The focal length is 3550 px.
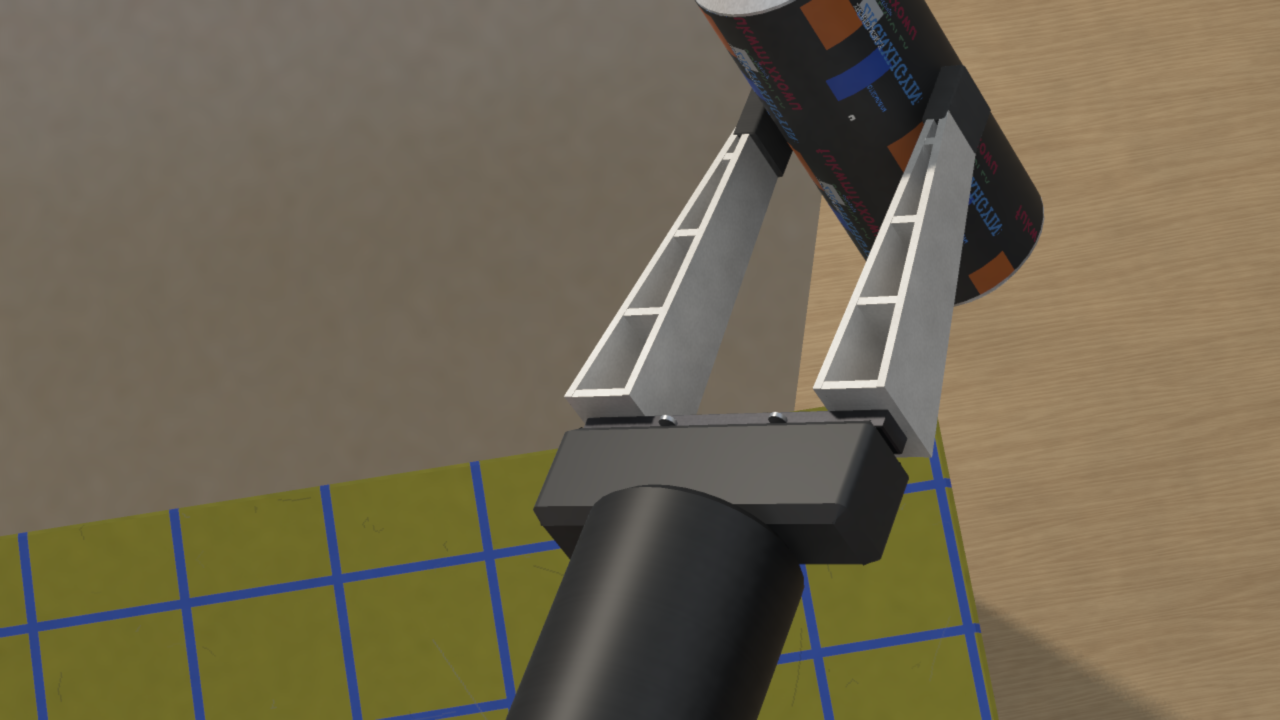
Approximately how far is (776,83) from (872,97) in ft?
0.086

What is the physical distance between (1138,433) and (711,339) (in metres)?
1.187

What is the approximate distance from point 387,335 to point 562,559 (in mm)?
474

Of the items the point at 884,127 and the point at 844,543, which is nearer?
the point at 844,543

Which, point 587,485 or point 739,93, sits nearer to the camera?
point 587,485

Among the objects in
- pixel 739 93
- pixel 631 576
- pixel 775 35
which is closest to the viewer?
pixel 631 576

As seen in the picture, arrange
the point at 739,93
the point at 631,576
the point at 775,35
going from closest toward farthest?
the point at 631,576
the point at 775,35
the point at 739,93

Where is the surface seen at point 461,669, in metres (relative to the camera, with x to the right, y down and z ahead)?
(-0.063, 0.109, 1.247)

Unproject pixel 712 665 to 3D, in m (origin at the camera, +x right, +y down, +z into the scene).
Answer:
(0.018, 0.075, 0.871)

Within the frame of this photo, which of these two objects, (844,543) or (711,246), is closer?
(844,543)

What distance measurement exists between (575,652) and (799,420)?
9.4cm

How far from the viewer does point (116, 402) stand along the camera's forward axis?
5.720 ft

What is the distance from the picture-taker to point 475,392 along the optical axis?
1.819 m

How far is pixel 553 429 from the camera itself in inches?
74.72

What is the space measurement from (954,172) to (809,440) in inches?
3.96

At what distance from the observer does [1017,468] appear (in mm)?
2123

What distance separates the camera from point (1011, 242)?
1013 millimetres

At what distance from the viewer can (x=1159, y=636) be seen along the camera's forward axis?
209.0cm

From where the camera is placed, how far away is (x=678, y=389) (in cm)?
96.3

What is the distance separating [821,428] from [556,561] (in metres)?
0.367

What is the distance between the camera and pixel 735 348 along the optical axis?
5.974 ft

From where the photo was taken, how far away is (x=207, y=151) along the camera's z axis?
4.826 feet

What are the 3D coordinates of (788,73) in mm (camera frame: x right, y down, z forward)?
(40, -77, 958)
